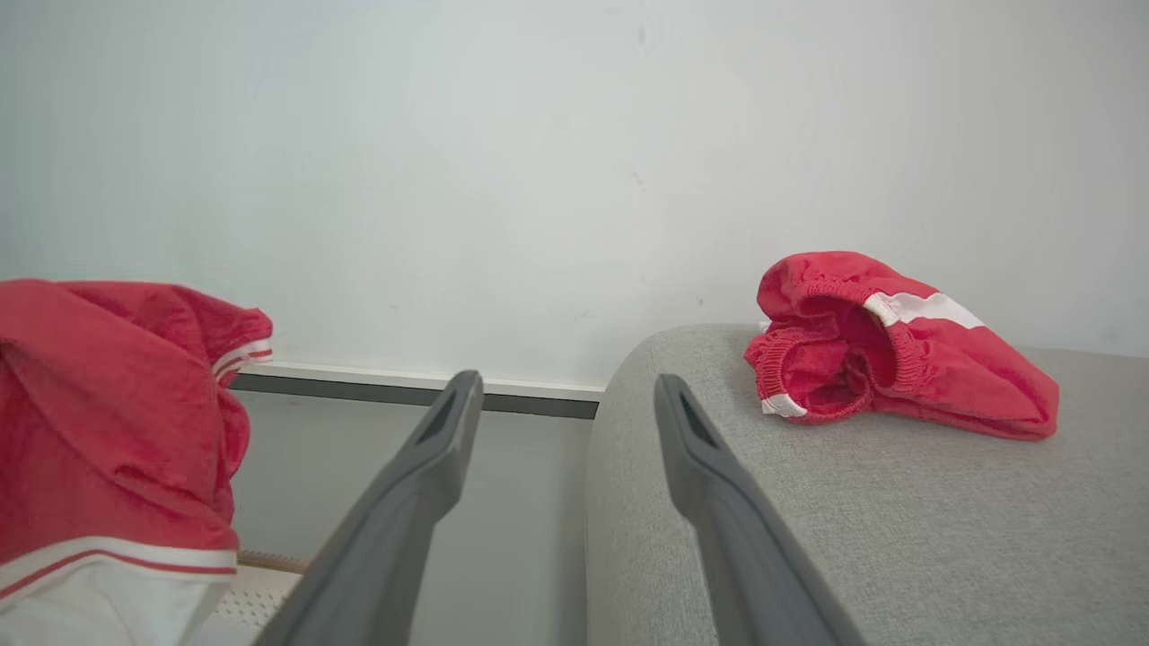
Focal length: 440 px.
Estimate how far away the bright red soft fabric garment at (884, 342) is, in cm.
29.4
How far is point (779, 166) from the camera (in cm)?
58.2
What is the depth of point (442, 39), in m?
0.516
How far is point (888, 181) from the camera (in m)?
0.587
